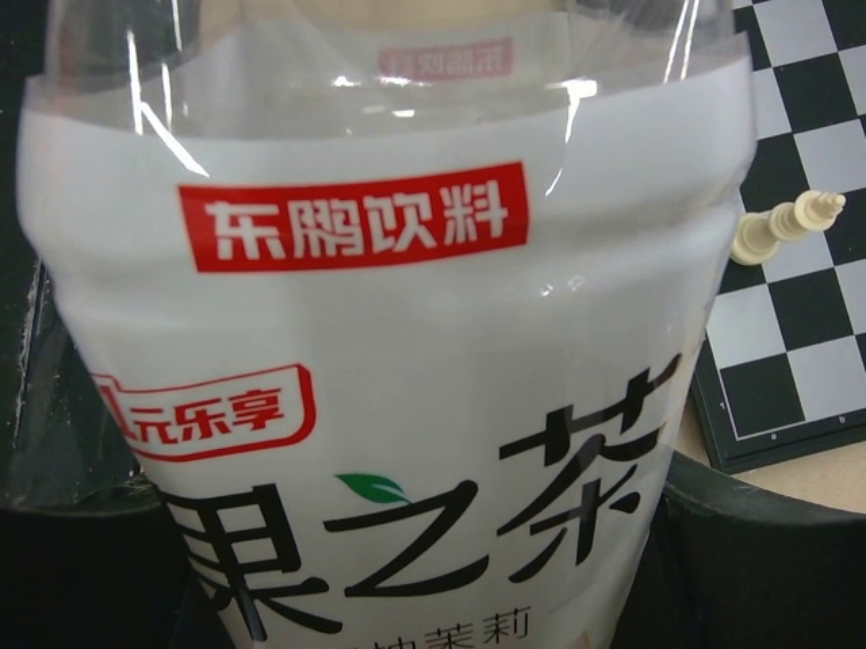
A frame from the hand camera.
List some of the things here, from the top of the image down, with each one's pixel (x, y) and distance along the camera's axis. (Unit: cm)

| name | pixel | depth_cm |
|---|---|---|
| white chess piece | [758, 238] | 24.5 |
| black and white chessboard | [781, 369] | 26.0 |

